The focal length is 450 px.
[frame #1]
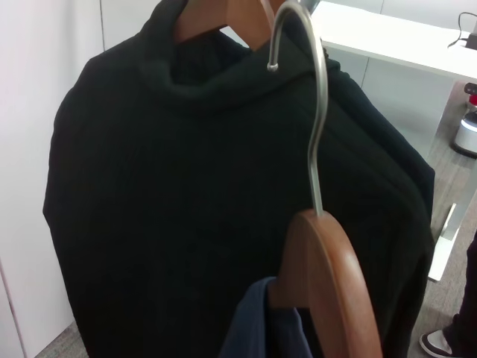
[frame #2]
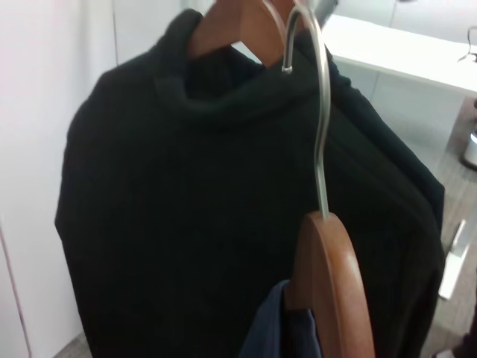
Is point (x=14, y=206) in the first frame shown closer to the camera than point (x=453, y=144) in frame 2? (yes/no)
yes

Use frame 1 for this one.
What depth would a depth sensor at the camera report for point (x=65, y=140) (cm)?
about 56.9 cm

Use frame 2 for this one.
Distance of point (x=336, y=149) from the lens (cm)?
about 39.5 cm

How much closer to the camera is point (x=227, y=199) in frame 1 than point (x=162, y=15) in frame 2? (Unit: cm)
56.9 cm

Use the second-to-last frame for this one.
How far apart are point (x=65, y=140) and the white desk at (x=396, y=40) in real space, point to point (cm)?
about 151.8 cm

